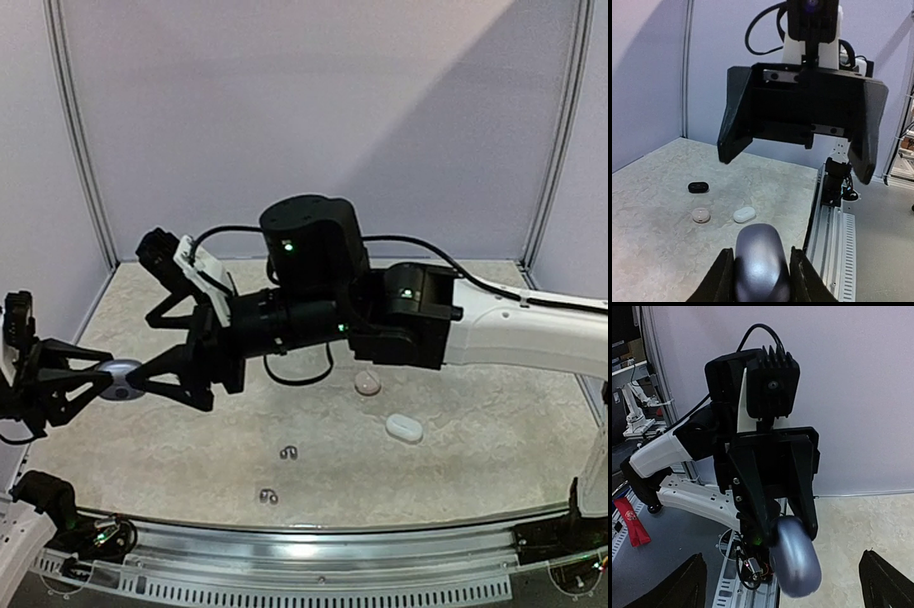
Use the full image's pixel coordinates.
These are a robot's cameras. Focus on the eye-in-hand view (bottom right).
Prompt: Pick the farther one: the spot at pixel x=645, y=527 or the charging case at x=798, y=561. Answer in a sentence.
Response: In terms of distance to the camera, between the spot at pixel x=645, y=527 and the charging case at x=798, y=561 the larger belongs to the spot at pixel x=645, y=527.

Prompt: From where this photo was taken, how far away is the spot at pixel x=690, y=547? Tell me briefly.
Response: The spot at pixel x=690, y=547 sits 49.6 centimetres from the camera.

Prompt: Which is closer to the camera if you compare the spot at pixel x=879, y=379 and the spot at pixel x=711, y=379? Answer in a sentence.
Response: Of the two, the spot at pixel x=879, y=379 and the spot at pixel x=711, y=379, the one nearest the camera is the spot at pixel x=711, y=379.

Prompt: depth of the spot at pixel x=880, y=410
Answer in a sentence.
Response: From where the picture was taken, the spot at pixel x=880, y=410 is about 46.0 centimetres away.

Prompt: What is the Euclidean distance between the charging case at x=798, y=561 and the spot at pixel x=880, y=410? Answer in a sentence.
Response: The distance separating the charging case at x=798, y=561 and the spot at pixel x=880, y=410 is roughly 46.6 centimetres.

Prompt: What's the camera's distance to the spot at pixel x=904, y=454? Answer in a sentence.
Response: Relative to the camera, the spot at pixel x=904, y=454 sits at a depth of 51.5 centimetres.

